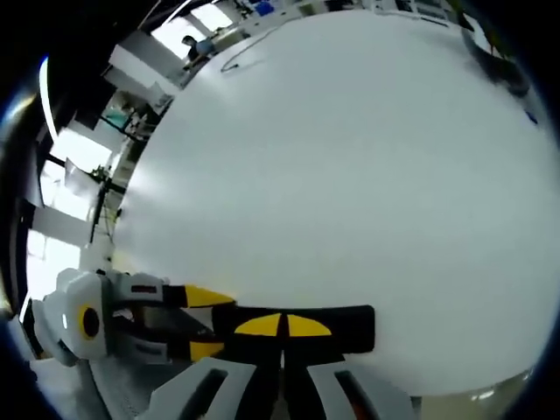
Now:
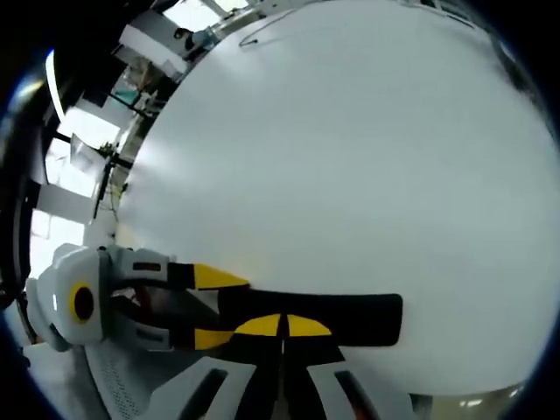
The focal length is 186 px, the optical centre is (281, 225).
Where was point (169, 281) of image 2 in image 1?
[164, 301]
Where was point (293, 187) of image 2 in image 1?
[270, 211]
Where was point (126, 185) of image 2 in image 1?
[120, 211]
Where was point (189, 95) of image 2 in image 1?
[177, 120]
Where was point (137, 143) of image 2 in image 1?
[129, 167]
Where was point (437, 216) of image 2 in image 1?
[406, 227]
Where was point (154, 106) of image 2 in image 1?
[144, 129]
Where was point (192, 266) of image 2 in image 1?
[183, 287]
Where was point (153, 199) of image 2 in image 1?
[147, 224]
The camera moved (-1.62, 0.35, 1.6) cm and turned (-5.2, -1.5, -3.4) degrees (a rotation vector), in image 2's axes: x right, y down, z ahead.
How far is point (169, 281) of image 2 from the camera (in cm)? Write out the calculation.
In image 1: (164, 301)
Lens distortion: too large to triangulate
Depth by eye ≈ 12.6 cm
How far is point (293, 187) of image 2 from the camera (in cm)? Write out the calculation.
In image 1: (270, 211)
Lens distortion: small
Corrected for the turn = (270, 211) rotated by (5.2, 1.5, 3.4) degrees = (276, 193)
Shift in x = 276 - 293 = -17 px
Pixels from centre = 276 - 281 = -5 px
Depth = (focal length × move right - pixels from centre × move ahead) / shift = (186 × (-1.62) - (-5) × 1.6) / (-17) = (-301.32 - (-8)) / (-17) = -293.32 / (-17) = 17.3 cm
